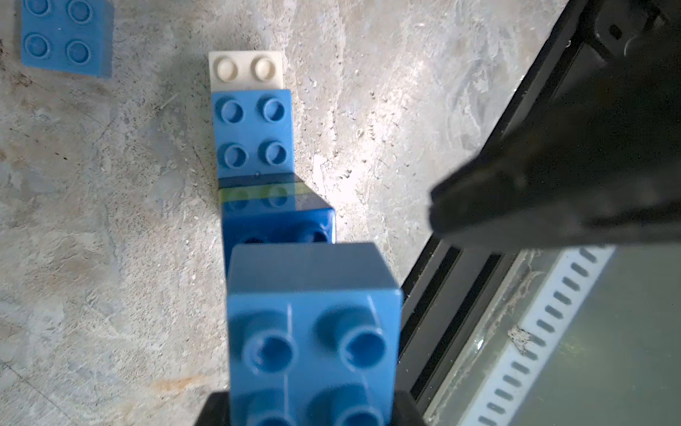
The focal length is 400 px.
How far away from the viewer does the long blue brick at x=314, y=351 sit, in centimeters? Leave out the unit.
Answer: 6.8
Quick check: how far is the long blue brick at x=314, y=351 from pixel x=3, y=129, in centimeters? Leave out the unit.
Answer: 19.6
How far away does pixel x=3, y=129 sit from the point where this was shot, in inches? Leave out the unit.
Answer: 6.8
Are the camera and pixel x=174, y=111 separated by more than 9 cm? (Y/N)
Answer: Y
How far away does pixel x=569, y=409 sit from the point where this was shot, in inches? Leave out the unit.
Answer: 12.9
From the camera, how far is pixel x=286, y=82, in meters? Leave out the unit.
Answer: 0.208
